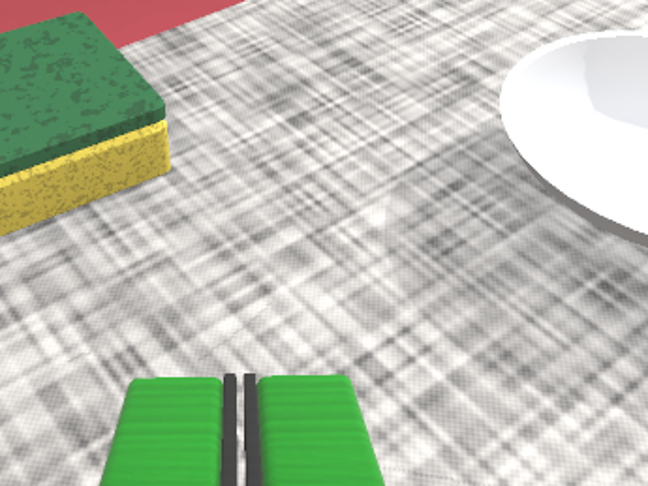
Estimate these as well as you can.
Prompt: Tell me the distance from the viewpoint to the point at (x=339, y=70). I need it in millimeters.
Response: 263 mm.

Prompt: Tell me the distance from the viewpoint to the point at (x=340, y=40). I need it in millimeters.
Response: 276 mm.

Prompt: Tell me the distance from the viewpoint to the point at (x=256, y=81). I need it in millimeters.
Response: 256 mm.

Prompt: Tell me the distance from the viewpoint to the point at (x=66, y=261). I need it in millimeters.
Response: 197 mm.

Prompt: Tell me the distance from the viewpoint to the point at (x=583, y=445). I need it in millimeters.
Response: 171 mm.

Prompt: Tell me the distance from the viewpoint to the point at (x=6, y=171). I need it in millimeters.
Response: 187 mm.

